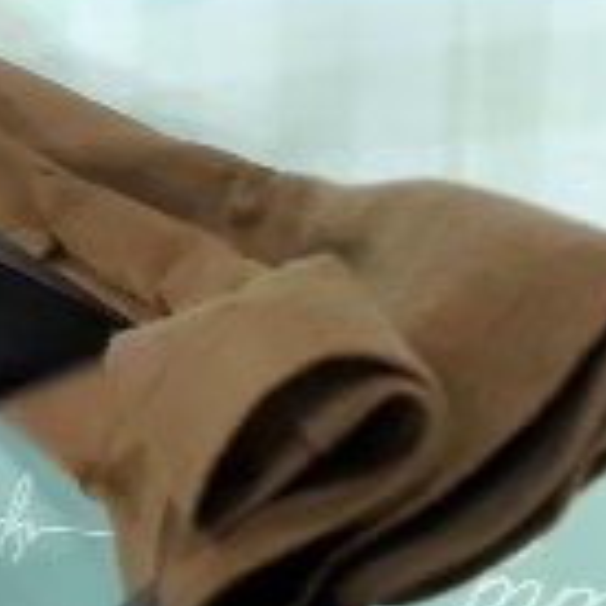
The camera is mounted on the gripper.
range to the spot at (x=147, y=59): 50 centimetres
the spot at (x=111, y=68) camera depth: 51 centimetres
viewer distance to the spot at (x=436, y=151): 44 centimetres
Distance (the spot at (x=248, y=129), the spot at (x=349, y=90)): 5 centimetres
